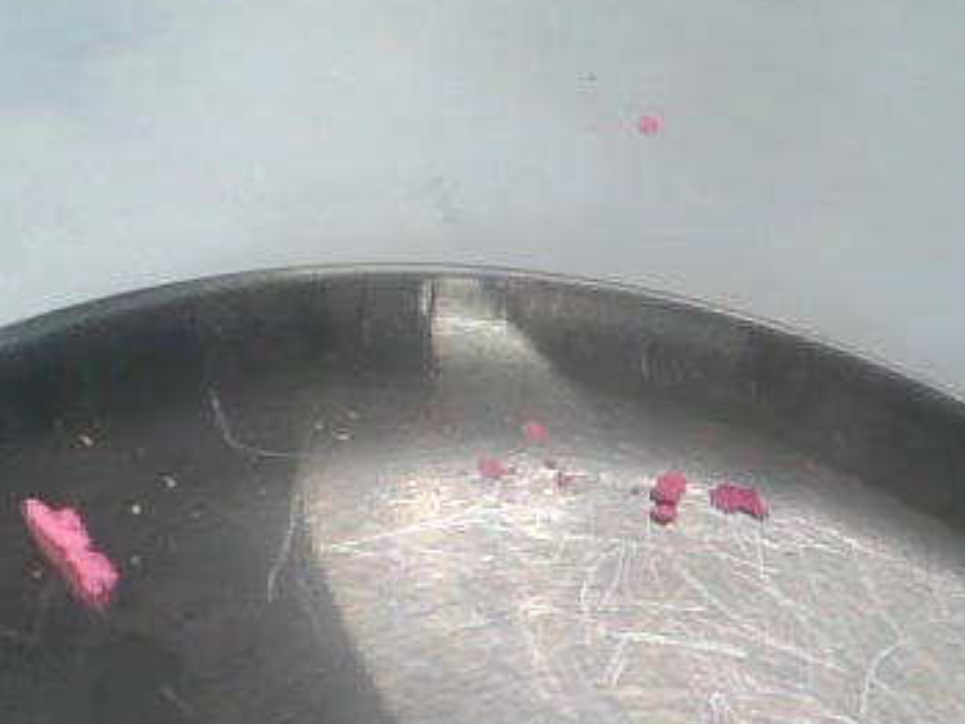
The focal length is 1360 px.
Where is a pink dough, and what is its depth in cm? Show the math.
Position in the image: (59, 529)
Opposite edges: (35, 497), (108, 601)
Apparent span = √((108 - 35)² + (601 - 497)²) = 127 px
Physical span ≈ 1.6 cm
Distance from the camera = focal length × physical span / apparent span = 1360 × 1.6 / 127 = 17.1 cm
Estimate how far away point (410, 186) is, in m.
0.254
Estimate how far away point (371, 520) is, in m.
0.189
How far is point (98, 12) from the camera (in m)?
0.261
